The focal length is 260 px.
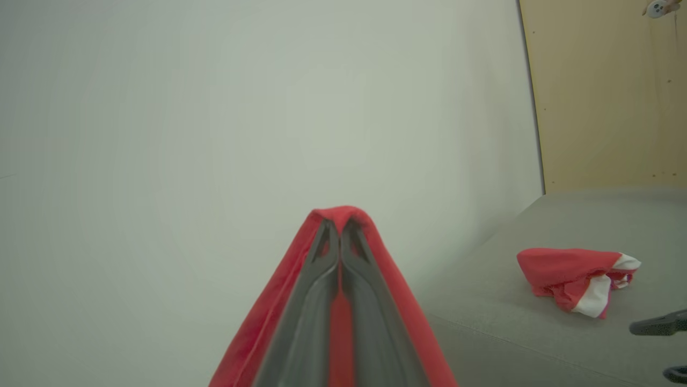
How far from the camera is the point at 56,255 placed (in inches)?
14.34

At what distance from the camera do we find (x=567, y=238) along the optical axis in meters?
0.69

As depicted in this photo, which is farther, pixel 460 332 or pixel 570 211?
pixel 570 211

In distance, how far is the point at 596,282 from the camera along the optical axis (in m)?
0.43

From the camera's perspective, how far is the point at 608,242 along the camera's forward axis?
2.026ft

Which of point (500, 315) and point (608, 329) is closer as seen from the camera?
point (608, 329)

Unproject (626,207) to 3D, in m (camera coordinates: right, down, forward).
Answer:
(0.875, 0.007, 0.764)

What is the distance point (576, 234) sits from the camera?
0.70 m

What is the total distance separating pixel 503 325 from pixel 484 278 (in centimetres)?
14.7

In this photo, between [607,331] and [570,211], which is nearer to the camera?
[607,331]

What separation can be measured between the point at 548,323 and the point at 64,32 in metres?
0.93

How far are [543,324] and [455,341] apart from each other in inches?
6.56

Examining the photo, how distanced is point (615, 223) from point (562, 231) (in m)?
0.14

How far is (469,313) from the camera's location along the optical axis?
0.56 meters

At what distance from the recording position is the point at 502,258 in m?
0.69

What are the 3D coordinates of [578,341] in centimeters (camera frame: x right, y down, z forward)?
(39.1, 22.7, 41.2)

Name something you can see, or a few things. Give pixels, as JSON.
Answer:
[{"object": "tan panel", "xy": [606, 91]}, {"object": "red fabric", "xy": [409, 306]}]

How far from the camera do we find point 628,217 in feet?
2.30
